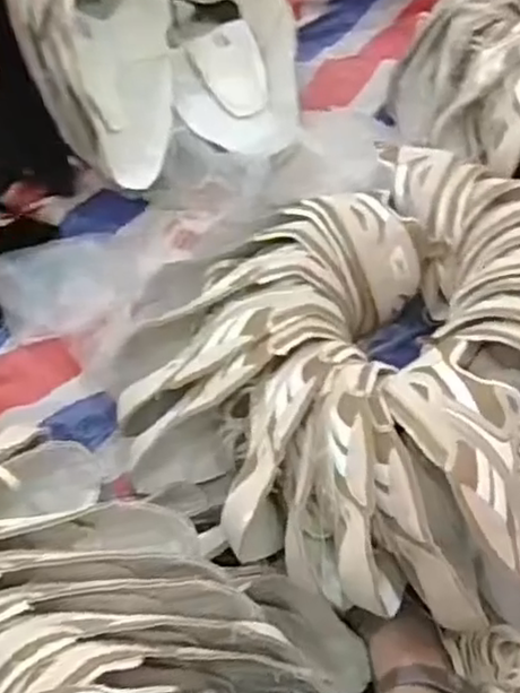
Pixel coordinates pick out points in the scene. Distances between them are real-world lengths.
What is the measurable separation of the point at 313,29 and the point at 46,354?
0.669 meters

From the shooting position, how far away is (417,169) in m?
0.866

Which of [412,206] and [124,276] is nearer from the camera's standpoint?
[412,206]

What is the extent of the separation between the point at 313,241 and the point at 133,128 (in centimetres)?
35.1

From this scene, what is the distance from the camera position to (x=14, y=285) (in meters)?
0.989

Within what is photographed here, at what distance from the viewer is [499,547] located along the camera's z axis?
0.614 metres

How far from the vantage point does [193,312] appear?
32.80 inches

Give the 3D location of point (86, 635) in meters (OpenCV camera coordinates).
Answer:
(-0.111, 0.191, 0.503)

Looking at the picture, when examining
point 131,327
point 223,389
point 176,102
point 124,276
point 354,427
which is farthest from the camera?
point 176,102

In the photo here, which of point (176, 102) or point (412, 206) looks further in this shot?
point (176, 102)

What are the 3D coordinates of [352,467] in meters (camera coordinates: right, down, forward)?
(0.082, 0.107, 0.646)

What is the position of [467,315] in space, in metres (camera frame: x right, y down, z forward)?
(0.214, -0.031, 0.753)

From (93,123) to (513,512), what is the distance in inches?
26.32

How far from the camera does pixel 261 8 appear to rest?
1.052 meters

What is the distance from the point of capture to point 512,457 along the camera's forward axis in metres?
0.647

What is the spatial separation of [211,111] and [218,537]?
1.991ft

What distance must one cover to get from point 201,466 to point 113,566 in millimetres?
242

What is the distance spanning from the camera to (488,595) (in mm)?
692

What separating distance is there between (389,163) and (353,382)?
0.332m

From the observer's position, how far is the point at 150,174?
40.38 inches

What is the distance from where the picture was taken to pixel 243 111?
3.447 feet

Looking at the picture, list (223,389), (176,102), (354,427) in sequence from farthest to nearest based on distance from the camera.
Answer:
(176,102) → (223,389) → (354,427)

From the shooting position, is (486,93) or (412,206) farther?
(486,93)
